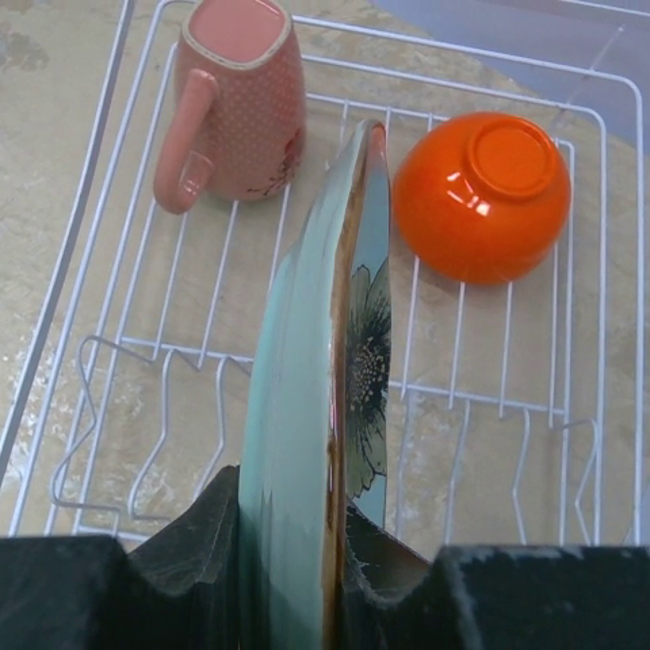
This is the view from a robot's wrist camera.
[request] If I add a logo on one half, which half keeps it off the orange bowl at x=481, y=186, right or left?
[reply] left
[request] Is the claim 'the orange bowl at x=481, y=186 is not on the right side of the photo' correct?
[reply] no
